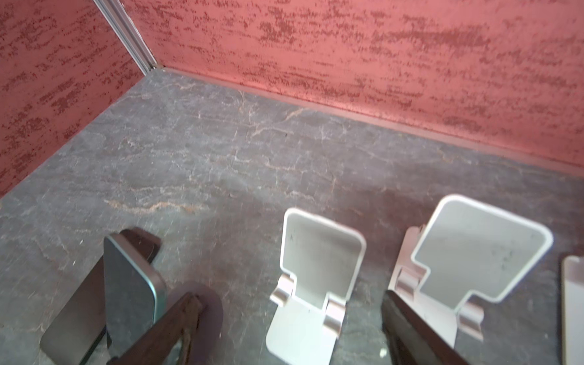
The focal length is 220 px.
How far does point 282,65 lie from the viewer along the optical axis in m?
0.413

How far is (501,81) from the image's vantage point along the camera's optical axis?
27.8 cm

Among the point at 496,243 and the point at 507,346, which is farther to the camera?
the point at 507,346

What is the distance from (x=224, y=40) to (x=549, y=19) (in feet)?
1.490

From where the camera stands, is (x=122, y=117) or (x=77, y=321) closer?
(x=77, y=321)

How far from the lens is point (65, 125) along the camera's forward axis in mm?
498

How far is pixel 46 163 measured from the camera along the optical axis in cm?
42.9

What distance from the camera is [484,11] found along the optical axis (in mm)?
237

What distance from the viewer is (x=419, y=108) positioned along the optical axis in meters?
0.357

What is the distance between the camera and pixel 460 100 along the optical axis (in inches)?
12.54

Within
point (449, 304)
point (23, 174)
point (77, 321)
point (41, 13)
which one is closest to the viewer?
point (449, 304)

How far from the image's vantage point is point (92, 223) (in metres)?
0.343

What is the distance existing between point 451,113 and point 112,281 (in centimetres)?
45.0

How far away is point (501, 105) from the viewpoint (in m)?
0.299

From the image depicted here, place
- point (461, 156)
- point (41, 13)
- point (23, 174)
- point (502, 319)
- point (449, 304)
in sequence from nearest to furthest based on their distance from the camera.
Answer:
1. point (449, 304)
2. point (502, 319)
3. point (461, 156)
4. point (41, 13)
5. point (23, 174)

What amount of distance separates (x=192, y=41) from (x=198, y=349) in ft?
1.736

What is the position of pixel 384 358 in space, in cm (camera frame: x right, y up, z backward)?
(9.1, -16.2, -22.5)

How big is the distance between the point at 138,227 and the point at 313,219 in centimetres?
29.7

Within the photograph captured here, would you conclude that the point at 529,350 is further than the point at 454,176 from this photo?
No

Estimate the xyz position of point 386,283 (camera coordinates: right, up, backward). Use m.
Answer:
(0.106, -0.106, -0.257)

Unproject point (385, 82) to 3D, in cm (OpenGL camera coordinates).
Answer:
(14.4, 14.6, -34.8)

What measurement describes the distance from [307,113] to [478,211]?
0.984 feet

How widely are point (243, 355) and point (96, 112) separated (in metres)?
0.634
